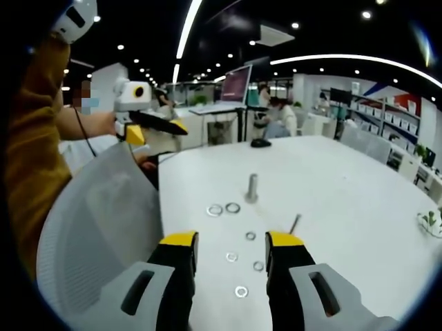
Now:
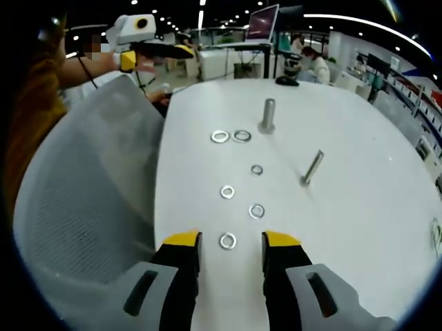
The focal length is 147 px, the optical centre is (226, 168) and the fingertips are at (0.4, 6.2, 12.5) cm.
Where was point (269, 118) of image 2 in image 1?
[253, 190]
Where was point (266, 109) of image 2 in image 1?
[250, 183]
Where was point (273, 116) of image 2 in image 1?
[256, 187]
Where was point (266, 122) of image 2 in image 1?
[251, 193]
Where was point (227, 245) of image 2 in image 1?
[241, 295]
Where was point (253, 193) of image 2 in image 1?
[252, 254]
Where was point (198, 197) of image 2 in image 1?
[208, 264]
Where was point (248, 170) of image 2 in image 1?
[243, 237]
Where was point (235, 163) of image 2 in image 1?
[231, 232]
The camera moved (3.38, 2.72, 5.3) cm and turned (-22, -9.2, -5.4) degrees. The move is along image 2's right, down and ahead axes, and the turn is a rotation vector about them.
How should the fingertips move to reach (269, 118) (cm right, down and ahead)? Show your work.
Same point in image 1: (253, 190)
Lens distortion: too large to triangulate
Depth ≈ 24.9 cm
Right of the camera ≈ 8.0 cm
Down from the camera ≈ -9.1 cm
From the fingertips = (right, down, depth) - fingertips = (8.0, -9.1, 24.9) - (0.4, 6.2, 12.5) = (7.6, -15.3, 12.4) cm
If I closed now, would that point be between the fingertips? no
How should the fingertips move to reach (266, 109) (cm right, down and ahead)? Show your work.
Same point in image 1: (250, 183)
Lens distortion: too large to triangulate
Depth ≈ 23.8 cm
Right of the camera ≈ 7.1 cm
Down from the camera ≈ -10.5 cm
From the fingertips = (right, down, depth) - fingertips = (7.1, -10.5, 23.8) - (0.4, 6.2, 12.5) = (6.7, -16.7, 11.3) cm
If I closed now, would that point be between the fingertips? no
